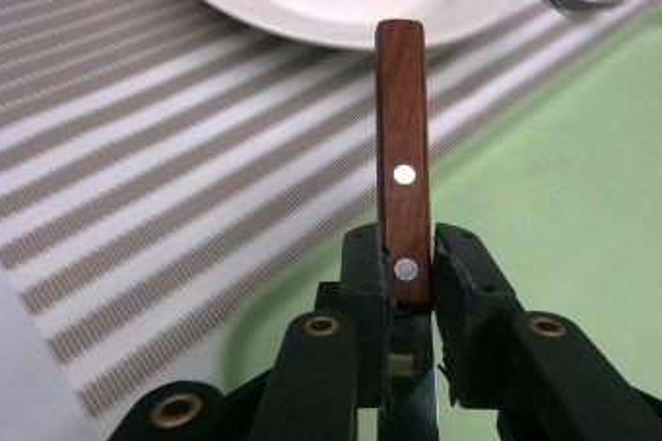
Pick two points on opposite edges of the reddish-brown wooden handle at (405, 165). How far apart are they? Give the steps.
Real size: about 1.2 cm
Opposite edges: (376, 167), (427, 165)
Size in the image = sqrt((427 - 376)^2 + (167 - 165)^2) = 51 px
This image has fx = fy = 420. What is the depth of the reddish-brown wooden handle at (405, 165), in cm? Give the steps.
Depth = focal length * real size / size in the image = 420 * 1.2 / 51 = 9.9 cm
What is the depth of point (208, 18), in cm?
23.8
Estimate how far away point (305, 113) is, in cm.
21.4
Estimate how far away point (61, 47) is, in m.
0.213
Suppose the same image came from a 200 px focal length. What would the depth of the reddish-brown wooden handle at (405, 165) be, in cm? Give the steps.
Depth = focal length * real size / size in the image = 200 * 1.2 / 51 = 4.7 cm
